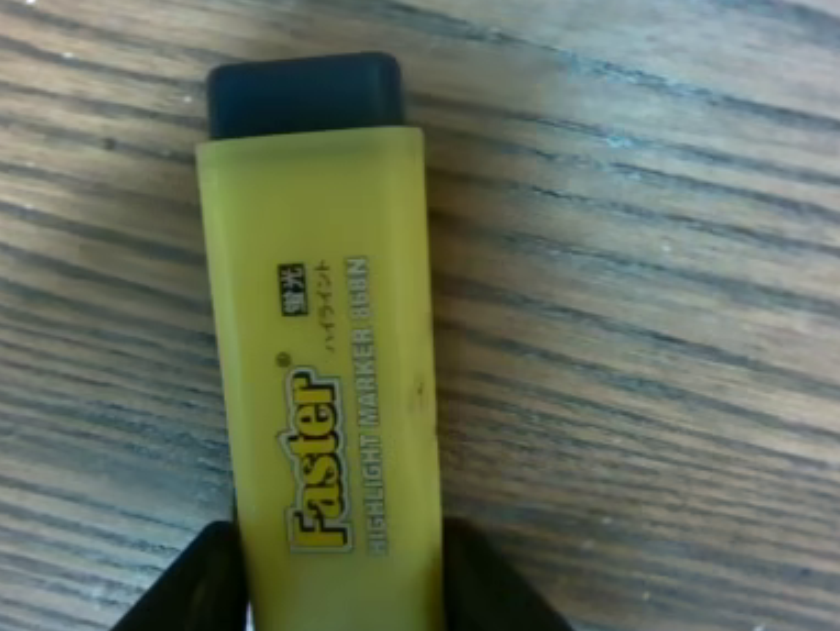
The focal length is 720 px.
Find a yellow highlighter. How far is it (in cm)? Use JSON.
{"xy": [313, 152], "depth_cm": 7.5}
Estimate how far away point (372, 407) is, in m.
0.08
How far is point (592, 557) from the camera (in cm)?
9.6
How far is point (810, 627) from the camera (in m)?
0.10
